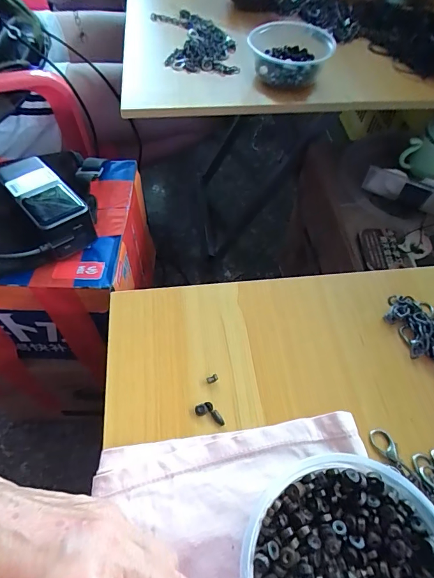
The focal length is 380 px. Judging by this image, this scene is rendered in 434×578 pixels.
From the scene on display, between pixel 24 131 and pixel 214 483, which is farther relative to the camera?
pixel 24 131

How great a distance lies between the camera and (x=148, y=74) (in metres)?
0.669

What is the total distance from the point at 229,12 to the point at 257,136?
20.28 inches

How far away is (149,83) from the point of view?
686 millimetres

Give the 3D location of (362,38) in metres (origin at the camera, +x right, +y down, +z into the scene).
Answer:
(0.226, -0.389, 0.590)

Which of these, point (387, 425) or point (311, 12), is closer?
point (387, 425)

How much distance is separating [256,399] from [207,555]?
10.1cm

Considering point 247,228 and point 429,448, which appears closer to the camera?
point 429,448

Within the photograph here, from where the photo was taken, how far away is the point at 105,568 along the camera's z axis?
6.51 inches

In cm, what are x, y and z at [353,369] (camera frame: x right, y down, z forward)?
(10.8, 6.3, 29.9)

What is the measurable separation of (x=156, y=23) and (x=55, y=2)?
79.7 centimetres

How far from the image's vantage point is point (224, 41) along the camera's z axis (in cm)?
55.7

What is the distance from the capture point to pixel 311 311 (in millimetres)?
323

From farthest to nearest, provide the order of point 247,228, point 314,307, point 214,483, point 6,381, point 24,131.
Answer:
point 247,228
point 24,131
point 6,381
point 314,307
point 214,483

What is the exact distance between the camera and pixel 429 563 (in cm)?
19.7

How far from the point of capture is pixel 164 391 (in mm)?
288

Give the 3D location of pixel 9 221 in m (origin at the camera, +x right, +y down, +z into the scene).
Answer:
(-0.252, -0.082, 0.462)

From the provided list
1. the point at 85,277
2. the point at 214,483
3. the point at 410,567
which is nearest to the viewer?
the point at 410,567

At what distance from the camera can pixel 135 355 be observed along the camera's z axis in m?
0.302

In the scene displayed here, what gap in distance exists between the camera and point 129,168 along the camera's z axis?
499 millimetres

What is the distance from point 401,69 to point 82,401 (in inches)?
28.79

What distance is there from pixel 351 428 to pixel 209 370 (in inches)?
4.24

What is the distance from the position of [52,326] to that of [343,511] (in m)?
0.387
